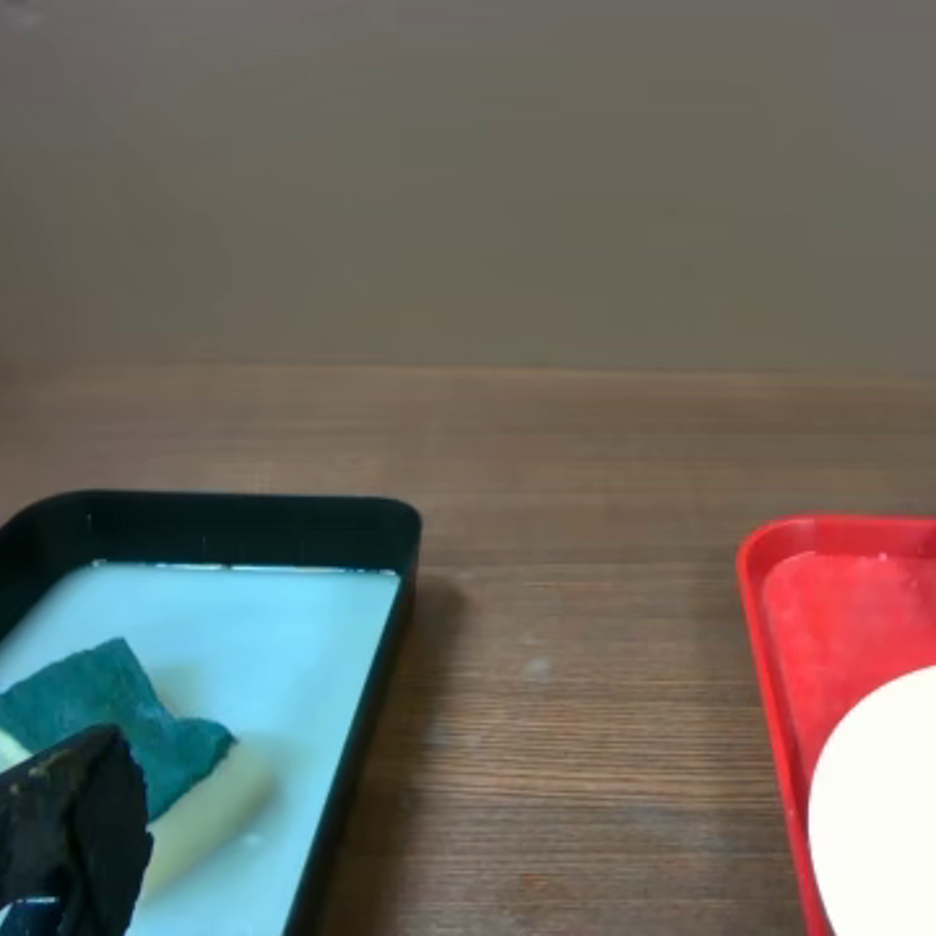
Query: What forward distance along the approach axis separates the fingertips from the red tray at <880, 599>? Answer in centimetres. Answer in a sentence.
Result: Measured along the approach axis, the fingertips are short of the red tray at <880, 599> by 25.1 cm.
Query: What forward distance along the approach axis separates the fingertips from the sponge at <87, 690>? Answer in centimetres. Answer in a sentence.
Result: Measured along the approach axis, the fingertips are short of the sponge at <87, 690> by 16.0 cm.
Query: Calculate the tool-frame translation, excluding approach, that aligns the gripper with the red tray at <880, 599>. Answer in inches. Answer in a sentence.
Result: The alignment correction needed for the red tray at <880, 599> in the end effector's frame is 5.7 in right and 5.9 in down.
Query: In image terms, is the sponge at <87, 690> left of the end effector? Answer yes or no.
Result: yes
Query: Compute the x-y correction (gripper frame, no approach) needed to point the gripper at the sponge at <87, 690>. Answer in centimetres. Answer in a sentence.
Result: To line the gripper up with the sponge at <87, 690> in its own frame, it should move 16.8 cm left and 12.7 cm down.
